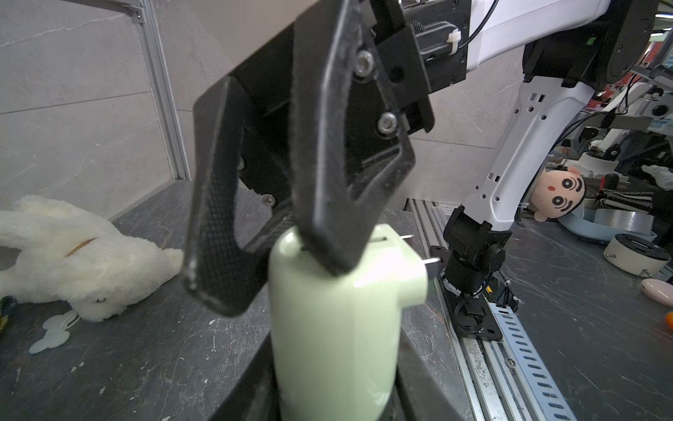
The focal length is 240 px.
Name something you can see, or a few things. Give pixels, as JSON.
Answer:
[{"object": "plug", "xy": [433, 261]}]

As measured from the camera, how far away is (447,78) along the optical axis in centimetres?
20.2

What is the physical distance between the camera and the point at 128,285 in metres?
0.326

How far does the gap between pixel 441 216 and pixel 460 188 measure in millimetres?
119

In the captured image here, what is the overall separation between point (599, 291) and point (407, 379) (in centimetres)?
68.9

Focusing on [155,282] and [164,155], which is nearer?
[155,282]

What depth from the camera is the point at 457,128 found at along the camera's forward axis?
0.659 m

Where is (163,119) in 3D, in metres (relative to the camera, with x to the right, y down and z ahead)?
(-0.508, -0.222, 0.689)

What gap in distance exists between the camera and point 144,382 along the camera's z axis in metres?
0.289

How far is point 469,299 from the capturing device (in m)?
0.427

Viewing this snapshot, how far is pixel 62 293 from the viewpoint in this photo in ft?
0.934

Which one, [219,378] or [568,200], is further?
[568,200]

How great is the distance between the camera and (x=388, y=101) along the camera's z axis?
0.090m

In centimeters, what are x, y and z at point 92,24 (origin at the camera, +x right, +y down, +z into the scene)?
(-51.9, -35.1, 49.8)

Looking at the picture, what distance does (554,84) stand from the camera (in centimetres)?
27.8

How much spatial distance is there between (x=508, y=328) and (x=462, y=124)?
47.8cm

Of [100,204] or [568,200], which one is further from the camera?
[568,200]

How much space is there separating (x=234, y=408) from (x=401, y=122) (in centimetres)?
10.2
